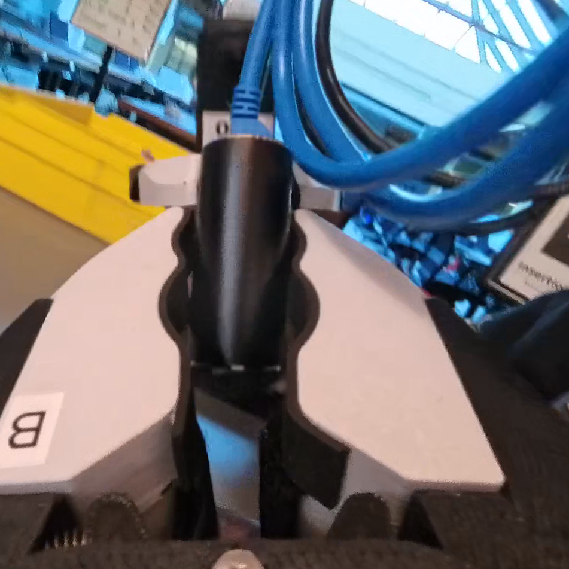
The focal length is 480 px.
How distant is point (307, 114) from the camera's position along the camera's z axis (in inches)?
4.45

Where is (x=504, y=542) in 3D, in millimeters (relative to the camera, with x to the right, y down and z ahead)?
(25, 30, 61)

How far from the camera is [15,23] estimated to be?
9.310 feet

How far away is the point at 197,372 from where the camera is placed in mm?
119

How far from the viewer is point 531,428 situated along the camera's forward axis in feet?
0.244

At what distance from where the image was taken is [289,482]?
0.168 metres

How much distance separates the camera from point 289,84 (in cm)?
11.6

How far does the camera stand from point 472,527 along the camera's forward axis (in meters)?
0.062

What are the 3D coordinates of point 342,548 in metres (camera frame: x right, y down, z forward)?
(0.006, 0.028, 0.055)

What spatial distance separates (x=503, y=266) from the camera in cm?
76.2

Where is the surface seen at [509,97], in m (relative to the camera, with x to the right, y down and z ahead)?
(0.033, -0.028, 0.073)

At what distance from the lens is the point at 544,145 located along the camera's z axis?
0.072 m
